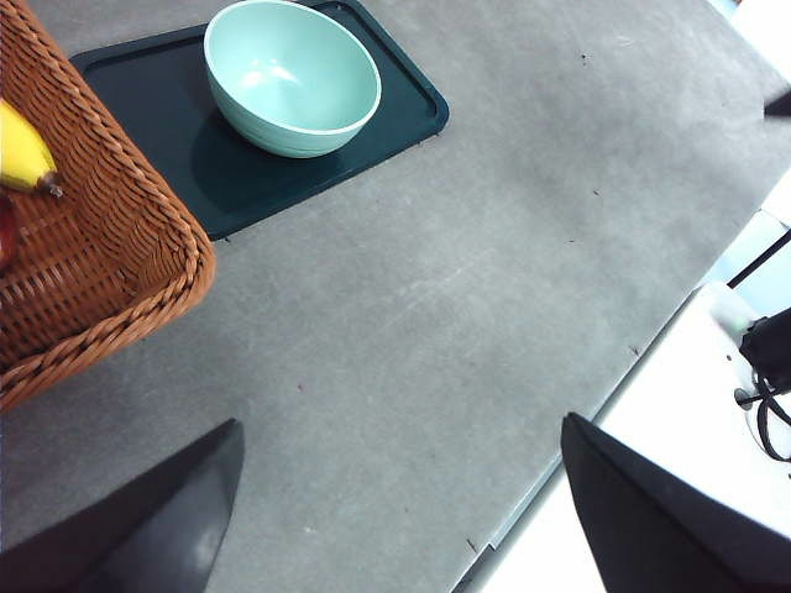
Suppose the picture is rotated 180 degrees. Which side of the gripper would the banana located at [29, 169] then be on, right or left?
right
To push the banana located at [29, 169] off the farther of the photo's left and right edges, which side of it do I poke, right or left?
left
